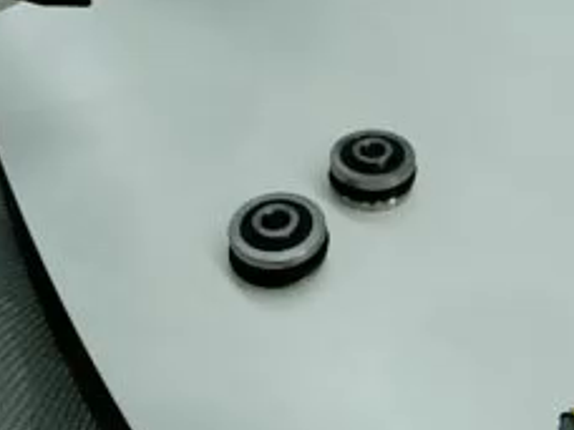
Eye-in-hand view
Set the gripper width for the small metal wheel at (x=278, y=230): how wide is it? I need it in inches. ~1.6 in
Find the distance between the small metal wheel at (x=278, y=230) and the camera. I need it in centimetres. ~22.1 cm
